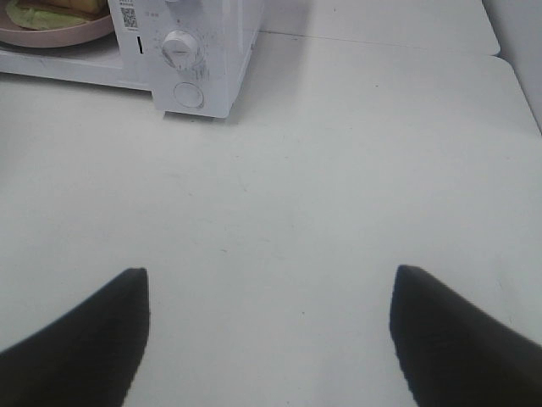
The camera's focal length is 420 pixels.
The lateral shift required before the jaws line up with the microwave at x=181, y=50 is 0.085 m left.
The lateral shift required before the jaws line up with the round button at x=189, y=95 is 0.088 m left.
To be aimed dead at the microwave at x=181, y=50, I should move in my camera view up.
